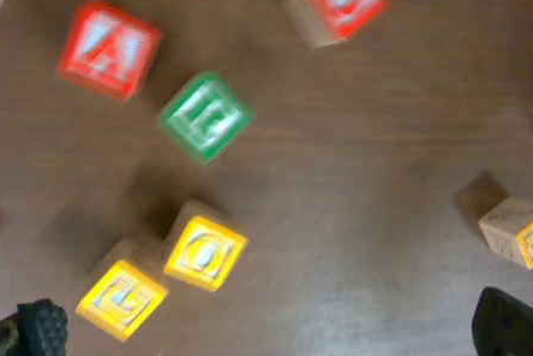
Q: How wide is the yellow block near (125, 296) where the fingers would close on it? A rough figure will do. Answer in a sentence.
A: The yellow block near (125, 296) is approximately 3 cm in width.
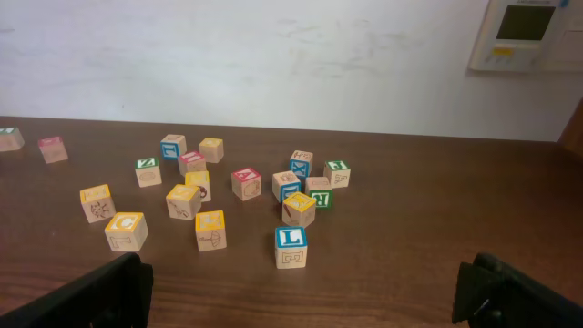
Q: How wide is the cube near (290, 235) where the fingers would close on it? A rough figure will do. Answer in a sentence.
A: The cube near (290, 235) is approximately 3 cm in width.
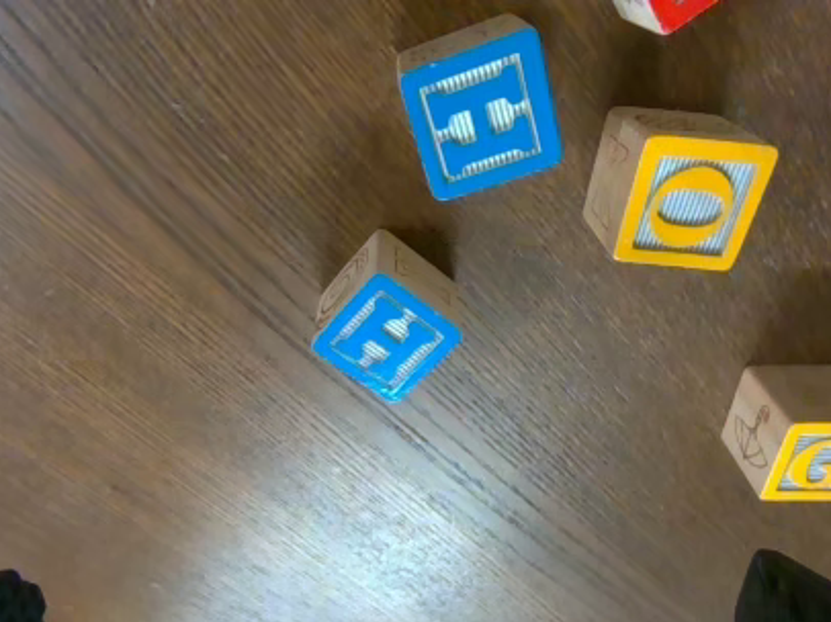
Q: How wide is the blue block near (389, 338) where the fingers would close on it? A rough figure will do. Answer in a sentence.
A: The blue block near (389, 338) is approximately 3 cm in width.
